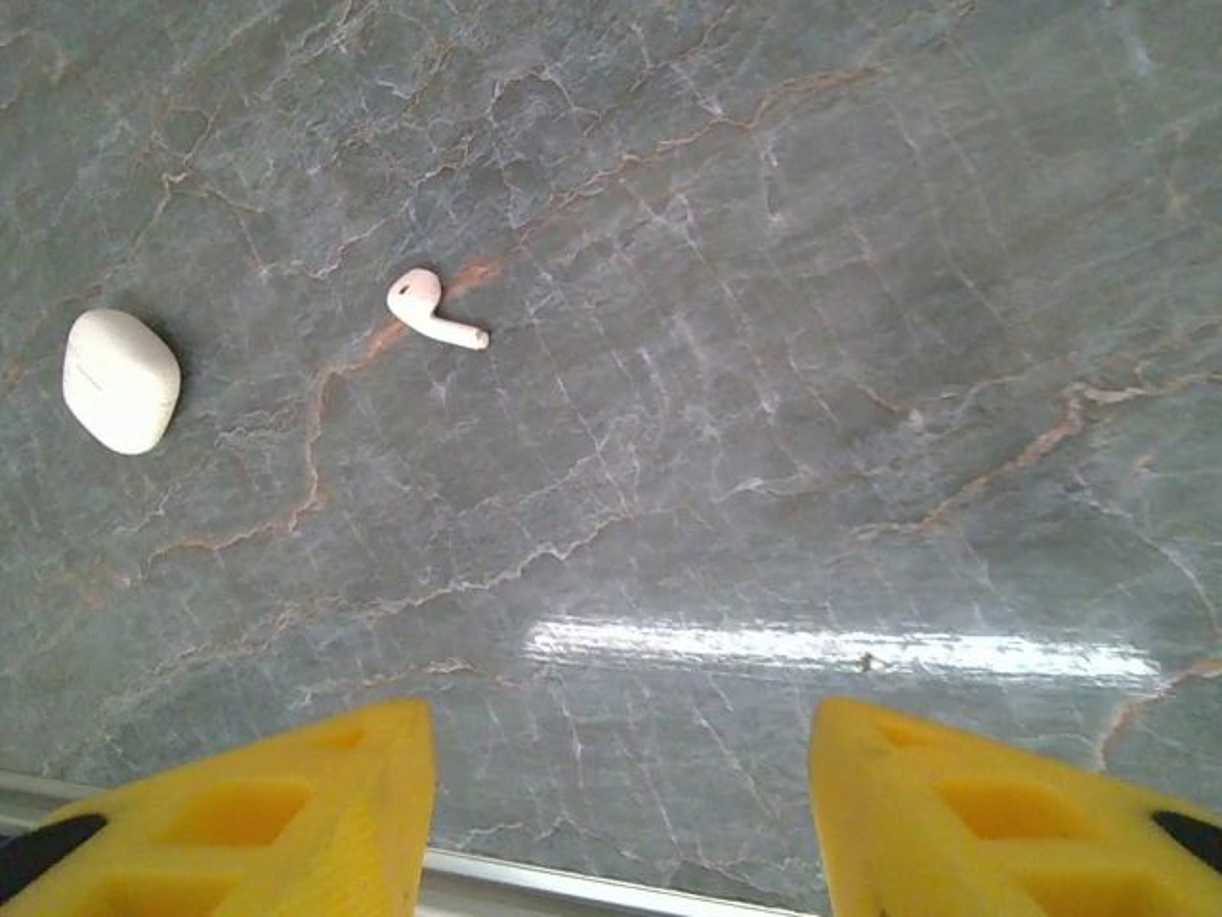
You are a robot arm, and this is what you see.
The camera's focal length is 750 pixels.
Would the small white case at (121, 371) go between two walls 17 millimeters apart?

No

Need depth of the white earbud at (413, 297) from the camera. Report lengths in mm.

220 millimeters

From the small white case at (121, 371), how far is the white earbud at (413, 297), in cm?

11.8 centimeters

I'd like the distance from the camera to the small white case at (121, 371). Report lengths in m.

0.255 meters

